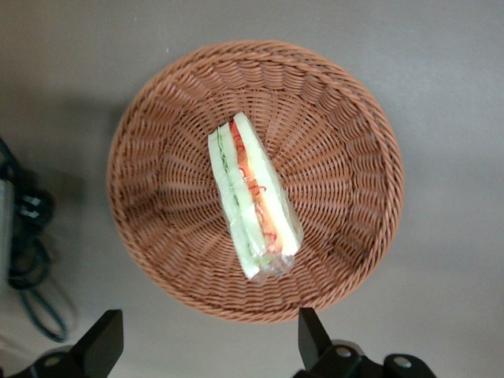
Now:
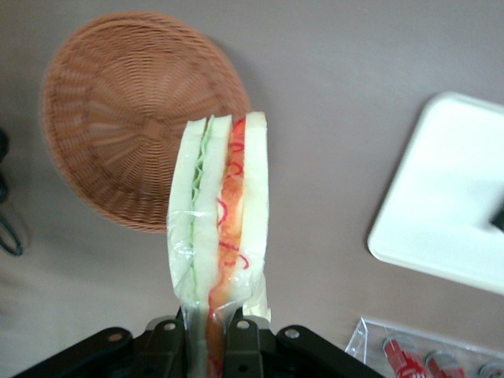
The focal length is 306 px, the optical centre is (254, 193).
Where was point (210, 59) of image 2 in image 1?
[356, 102]
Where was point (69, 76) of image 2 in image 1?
[146, 128]
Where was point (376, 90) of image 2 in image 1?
out of view
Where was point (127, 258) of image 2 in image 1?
[201, 343]
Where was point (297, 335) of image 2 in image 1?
on the gripper
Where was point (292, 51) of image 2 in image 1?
[446, 84]
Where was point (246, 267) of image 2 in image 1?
moved
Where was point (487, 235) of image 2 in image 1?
out of view
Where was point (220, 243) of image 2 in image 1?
moved
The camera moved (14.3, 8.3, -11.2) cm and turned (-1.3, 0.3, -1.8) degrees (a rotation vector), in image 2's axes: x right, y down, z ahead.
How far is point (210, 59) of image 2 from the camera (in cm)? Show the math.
Match in image 1: (356, 102)
Lens distortion: small
With the camera's turn undone = (356, 102) rotated by (1.3, -0.3, 1.8) degrees = (358, 98)
Parallax in x = 358 - 210 = 148 px
Pixels from centre = 358 - 254 = 104 px
Depth = (focal length * move right - pixels from centre * move ahead) / parallax = (306 * 14.3 - 104 * (-11.2)) / 148 = (4375.8 - (-1164.8)) / 148 = 5540.6 / 148 = 37.4 cm
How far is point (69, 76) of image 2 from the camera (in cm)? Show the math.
Match in image 1: (146, 128)
Lens distortion: small
With the camera's turn undone = (146, 128) rotated by (1.3, -0.3, 1.8) degrees = (146, 117)
Parallax in x = 146 - 69 = 77 px
Pixels from centre = 146 - 254 = -108 px
Depth = (focal length * move right - pixels from centre * move ahead) / parallax = (306 * 14.3 - (-108) * (-11.2)) / 77 = (4375.8 - 1209.6) / 77 = 3166.2 / 77 = 41.1 cm
